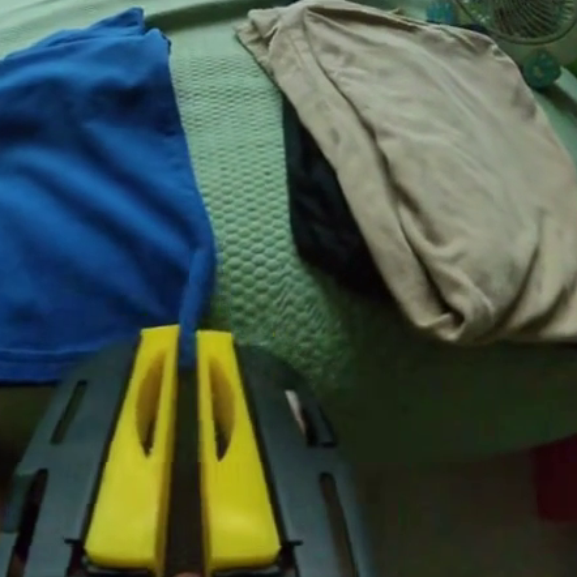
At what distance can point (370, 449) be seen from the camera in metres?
0.21

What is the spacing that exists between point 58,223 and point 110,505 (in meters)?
0.18

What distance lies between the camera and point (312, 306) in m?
0.20

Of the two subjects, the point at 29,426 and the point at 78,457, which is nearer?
the point at 78,457

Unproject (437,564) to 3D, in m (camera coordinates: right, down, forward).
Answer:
(0.337, 0.521, 0.583)

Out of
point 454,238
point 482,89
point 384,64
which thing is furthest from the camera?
point 482,89

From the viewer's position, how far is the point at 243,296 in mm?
191

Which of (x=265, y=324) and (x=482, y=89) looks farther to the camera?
(x=482, y=89)

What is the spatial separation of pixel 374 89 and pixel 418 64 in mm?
78

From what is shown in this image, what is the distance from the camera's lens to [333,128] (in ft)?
0.71

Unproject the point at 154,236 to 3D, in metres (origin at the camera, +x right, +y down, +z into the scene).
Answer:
(-0.070, -0.029, 0.186)

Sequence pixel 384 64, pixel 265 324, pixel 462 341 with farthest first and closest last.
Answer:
pixel 384 64 → pixel 265 324 → pixel 462 341

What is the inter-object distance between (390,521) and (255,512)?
2.325ft

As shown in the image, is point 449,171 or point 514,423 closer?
point 449,171

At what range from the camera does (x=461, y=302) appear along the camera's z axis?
14.4 centimetres

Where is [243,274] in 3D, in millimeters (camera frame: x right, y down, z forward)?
(-23, -8, 194)

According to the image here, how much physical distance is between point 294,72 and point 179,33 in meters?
0.16

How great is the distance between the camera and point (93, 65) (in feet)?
0.77

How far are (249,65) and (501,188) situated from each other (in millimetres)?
229

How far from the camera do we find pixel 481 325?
147 mm

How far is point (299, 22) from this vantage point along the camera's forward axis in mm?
290

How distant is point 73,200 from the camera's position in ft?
0.62
